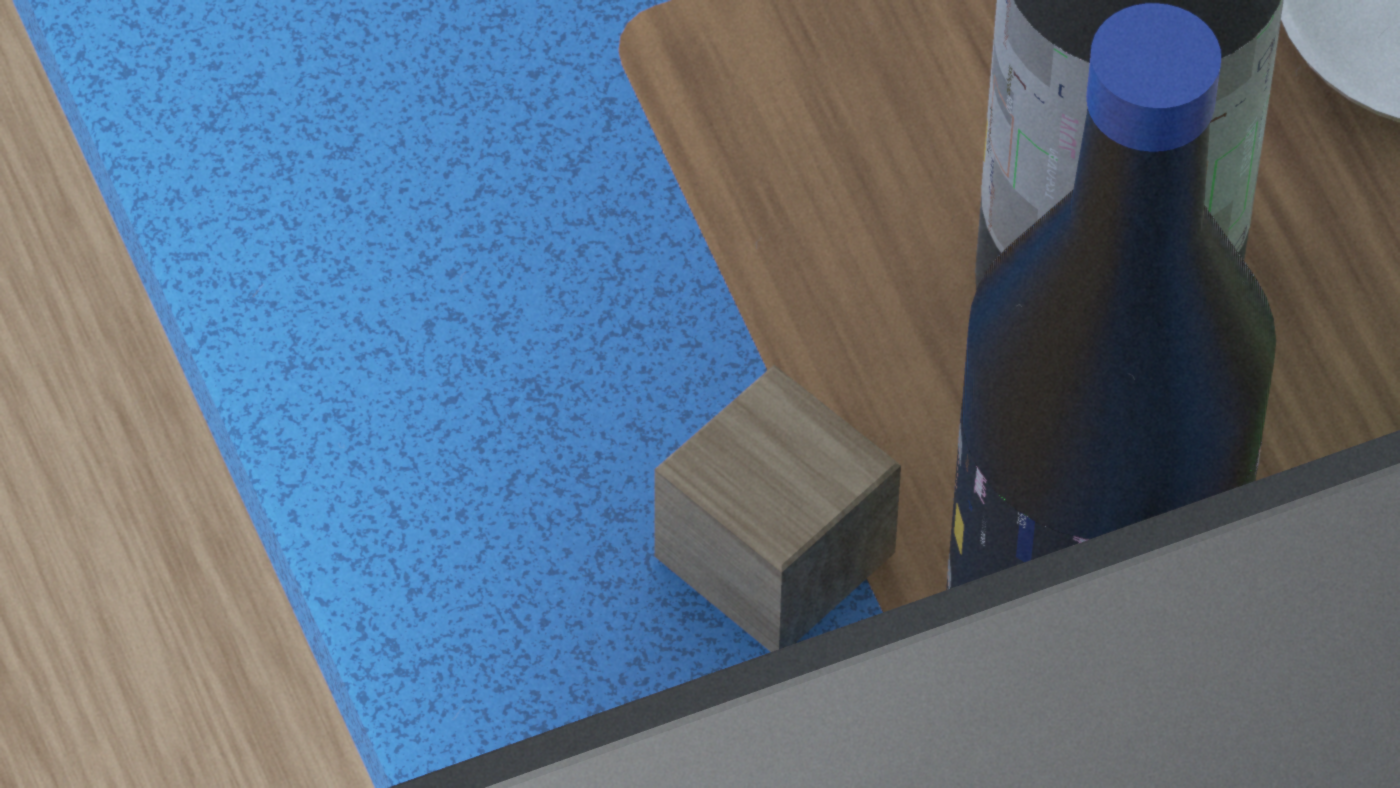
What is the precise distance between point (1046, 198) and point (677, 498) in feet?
0.425

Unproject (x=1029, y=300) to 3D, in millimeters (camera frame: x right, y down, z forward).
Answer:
(80, -23, 1412)

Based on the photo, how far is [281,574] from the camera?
5.388ft

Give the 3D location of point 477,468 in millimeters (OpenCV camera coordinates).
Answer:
(-62, 21, 1639)

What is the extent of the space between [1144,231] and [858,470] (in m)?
0.223

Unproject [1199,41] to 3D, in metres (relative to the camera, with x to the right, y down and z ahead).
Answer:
(0.115, -0.081, 1.346)

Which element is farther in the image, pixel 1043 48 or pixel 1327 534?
pixel 1043 48

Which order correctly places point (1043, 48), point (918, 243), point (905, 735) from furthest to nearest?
point (918, 243) → point (1043, 48) → point (905, 735)

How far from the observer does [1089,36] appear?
1.521m

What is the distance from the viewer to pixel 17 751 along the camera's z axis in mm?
2645

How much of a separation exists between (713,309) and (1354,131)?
0.197m

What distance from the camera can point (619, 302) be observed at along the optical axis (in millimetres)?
1670

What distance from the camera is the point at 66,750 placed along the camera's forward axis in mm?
2646

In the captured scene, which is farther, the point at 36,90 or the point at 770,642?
the point at 36,90

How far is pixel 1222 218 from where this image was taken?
160.1 centimetres

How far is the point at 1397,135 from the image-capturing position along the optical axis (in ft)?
5.588

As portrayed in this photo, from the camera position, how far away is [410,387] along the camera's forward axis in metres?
1.653

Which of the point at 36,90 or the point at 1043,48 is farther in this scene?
the point at 36,90

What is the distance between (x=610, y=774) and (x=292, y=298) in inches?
25.68

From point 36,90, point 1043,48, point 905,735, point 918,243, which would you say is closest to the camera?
point 905,735

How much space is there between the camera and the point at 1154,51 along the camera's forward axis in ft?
4.411

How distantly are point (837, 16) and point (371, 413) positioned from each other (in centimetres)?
19.4

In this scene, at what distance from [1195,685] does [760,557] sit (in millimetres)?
480
